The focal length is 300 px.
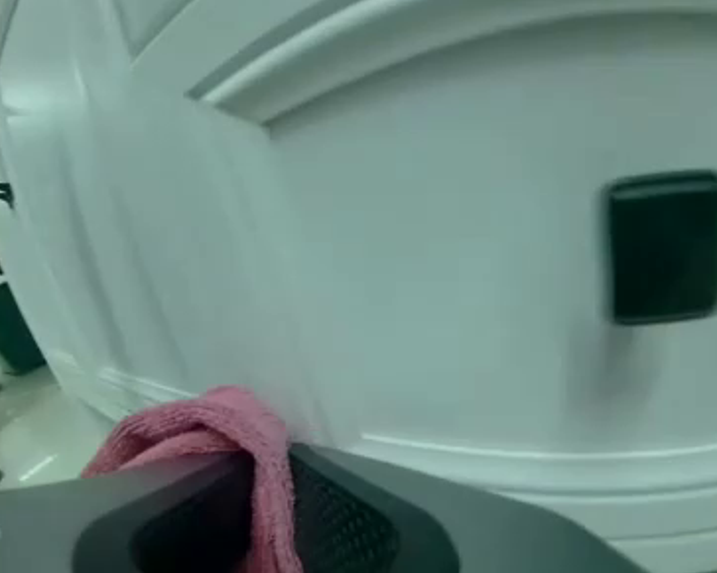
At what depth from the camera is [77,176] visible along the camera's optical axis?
11.9 centimetres

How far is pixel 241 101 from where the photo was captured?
3.00 inches

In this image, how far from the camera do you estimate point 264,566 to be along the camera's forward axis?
0.077 m

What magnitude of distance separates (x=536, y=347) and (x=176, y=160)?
13.6 cm

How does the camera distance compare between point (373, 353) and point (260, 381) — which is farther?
point (260, 381)

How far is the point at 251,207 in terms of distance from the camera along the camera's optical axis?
0.094 metres

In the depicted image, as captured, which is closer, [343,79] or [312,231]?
[343,79]

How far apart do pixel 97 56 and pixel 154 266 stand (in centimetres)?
11.1

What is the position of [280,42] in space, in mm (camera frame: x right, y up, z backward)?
(-17, 66, -66)

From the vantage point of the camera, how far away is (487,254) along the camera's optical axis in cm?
7.8

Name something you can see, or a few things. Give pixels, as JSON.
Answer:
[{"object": "black knob", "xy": [668, 249]}]

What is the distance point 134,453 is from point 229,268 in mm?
79

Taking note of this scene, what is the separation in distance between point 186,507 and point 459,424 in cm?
8.8

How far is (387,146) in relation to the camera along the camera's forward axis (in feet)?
0.247

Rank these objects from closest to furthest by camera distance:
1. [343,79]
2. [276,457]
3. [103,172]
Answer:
[343,79]
[276,457]
[103,172]

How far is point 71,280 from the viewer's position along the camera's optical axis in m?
0.171

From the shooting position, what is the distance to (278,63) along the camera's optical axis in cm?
6.8

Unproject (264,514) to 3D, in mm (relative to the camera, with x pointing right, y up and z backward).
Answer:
(-28, -80, -84)
